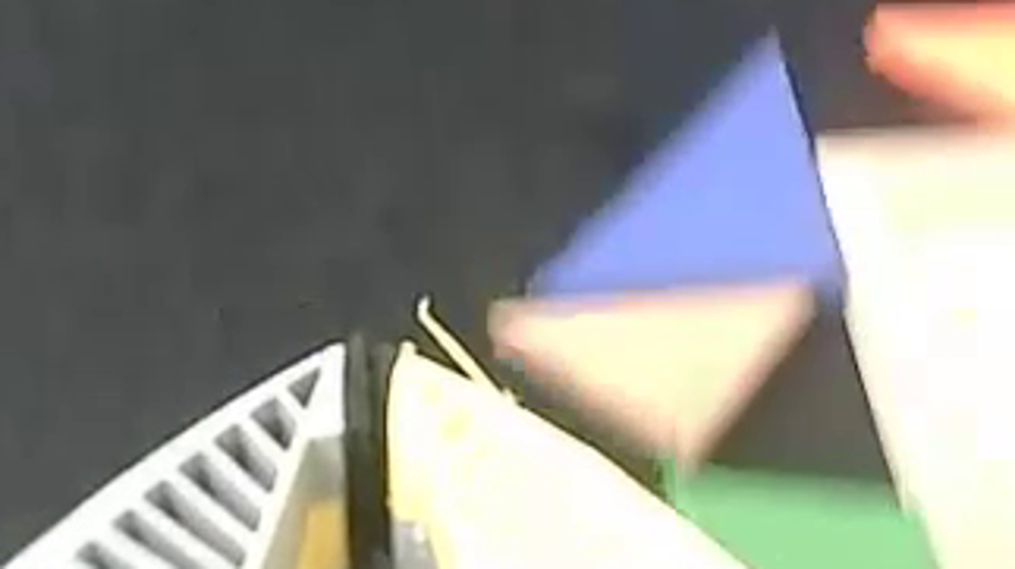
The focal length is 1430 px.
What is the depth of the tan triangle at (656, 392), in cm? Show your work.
Actual span ~ 2.2 cm
Endpoints: (650, 294), (661, 450)
Span in pixels = sqrt((661 - 650)**2 + (450 - 294)**2) = 156 px
Depth = focal length * actual span / span in pixels = 1430 * 2.2 / 156 = 20.2 cm
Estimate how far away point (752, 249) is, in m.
0.211
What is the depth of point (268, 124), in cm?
23.3
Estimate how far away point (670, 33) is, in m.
0.245
